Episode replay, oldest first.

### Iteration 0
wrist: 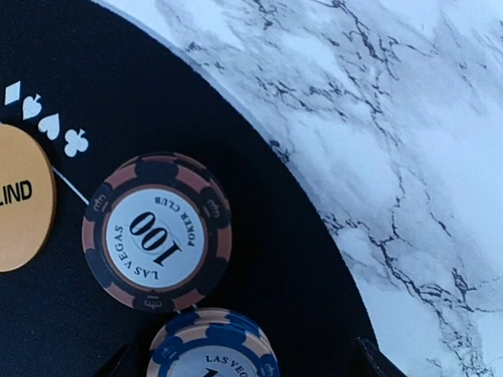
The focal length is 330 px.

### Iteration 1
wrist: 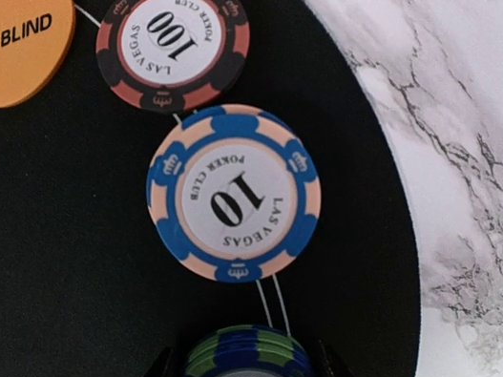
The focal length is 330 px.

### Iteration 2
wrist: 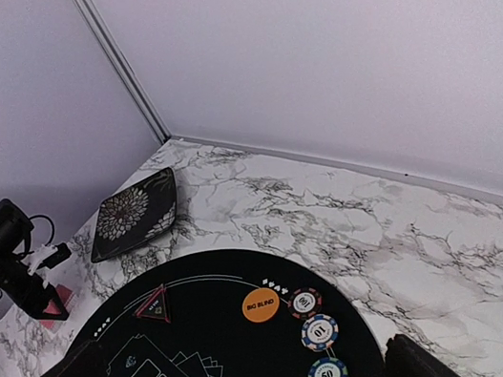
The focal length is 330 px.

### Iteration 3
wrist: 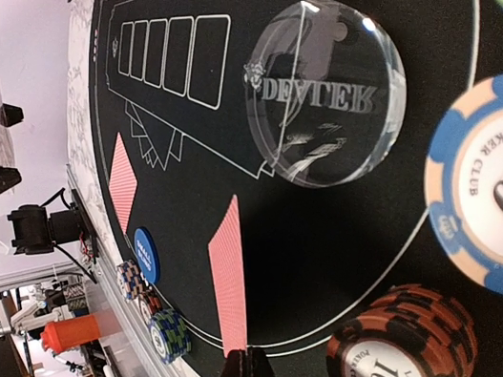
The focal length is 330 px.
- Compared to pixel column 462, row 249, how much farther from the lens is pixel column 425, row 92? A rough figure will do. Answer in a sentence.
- Pixel column 425, row 92 is more remote from the camera than pixel column 462, row 249 by 23 millimetres.
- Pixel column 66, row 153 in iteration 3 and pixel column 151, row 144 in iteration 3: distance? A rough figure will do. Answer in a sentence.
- A string stretched from pixel column 66, row 153 in iteration 3 to pixel column 151, row 144 in iteration 3 would measure 617 millimetres.
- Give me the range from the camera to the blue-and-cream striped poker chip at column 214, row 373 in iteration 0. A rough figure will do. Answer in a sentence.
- The z-distance from the camera to the blue-and-cream striped poker chip at column 214, row 373 in iteration 0 is 85 millimetres.
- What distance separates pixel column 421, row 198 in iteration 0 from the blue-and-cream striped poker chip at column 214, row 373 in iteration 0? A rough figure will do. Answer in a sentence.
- Taking depth into account, pixel column 421, row 198 in iteration 0 and the blue-and-cream striped poker chip at column 214, row 373 in iteration 0 are 89 millimetres apart.
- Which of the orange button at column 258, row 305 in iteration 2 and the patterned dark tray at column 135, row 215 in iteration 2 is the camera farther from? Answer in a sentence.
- Seen from the camera, of the orange button at column 258, row 305 in iteration 2 and the patterned dark tray at column 135, row 215 in iteration 2 the further one is the patterned dark tray.
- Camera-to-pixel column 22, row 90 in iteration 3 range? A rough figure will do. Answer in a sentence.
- The camera is separated from pixel column 22, row 90 in iteration 3 by 579 millimetres.
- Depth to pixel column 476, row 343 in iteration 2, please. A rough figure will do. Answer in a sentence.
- From where the picture was taken, pixel column 476, row 343 in iteration 2 is about 261 millimetres away.
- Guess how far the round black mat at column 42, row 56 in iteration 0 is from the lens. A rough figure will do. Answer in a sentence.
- The z-distance from the camera to the round black mat at column 42, row 56 in iteration 0 is 90 millimetres.
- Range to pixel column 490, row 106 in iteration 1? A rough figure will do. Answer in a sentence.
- The camera's distance to pixel column 490, row 106 in iteration 1 comes out to 100 millimetres.
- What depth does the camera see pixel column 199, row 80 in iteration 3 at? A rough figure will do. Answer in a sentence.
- Relative to the camera, pixel column 199, row 80 in iteration 3 sits at a depth of 164 millimetres.
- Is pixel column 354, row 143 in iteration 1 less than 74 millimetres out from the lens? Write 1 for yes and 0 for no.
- 0
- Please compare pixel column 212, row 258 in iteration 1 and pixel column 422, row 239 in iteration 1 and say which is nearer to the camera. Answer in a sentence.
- Looking at pixel column 212, row 258 in iteration 1 and pixel column 422, row 239 in iteration 1, the camera sits closer to pixel column 212, row 258 in iteration 1.
